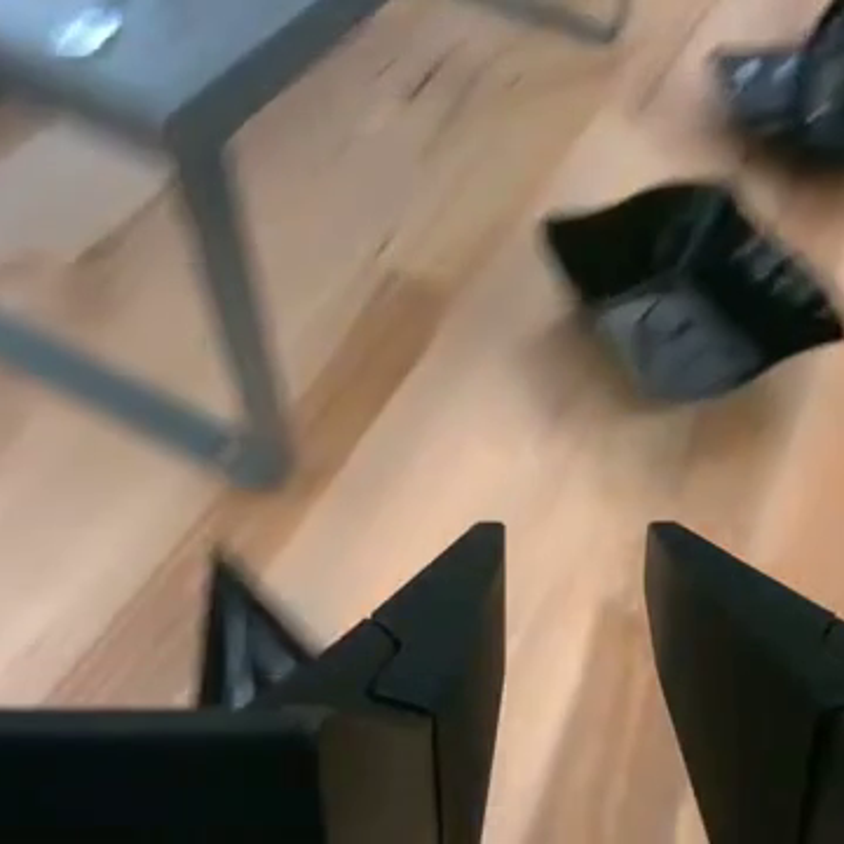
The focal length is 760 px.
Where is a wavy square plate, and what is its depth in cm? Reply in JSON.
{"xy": [695, 289], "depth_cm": 29.5}
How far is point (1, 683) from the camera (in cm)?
19.4
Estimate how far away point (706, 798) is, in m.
0.084
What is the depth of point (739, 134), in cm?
36.2
